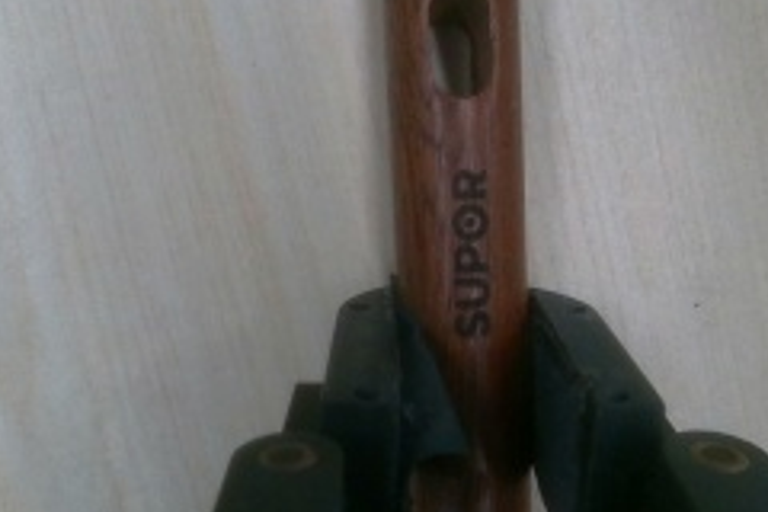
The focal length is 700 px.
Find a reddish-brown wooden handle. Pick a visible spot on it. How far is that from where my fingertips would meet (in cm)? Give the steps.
Where the fingertips would meet: pixel (450, 338), depth ≈ 11.2 cm
Reddish-brown wooden handle: pixel (456, 155), depth ≈ 8.2 cm
Forward = object depth - fingertip depth = 8.2 - 11.2 = -3.0 cm
Right of the fingertips ≈ -0.2 cm
Down from the fingertips ≈ -2.3 cm
Straight-line distance = √(forward² + right² + down²) = √((-3.0)² + (-0.2)² + (-2.3)²) = 3.8 cm
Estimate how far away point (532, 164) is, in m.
0.110
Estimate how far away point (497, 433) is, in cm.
8.8
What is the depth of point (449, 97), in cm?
8.1
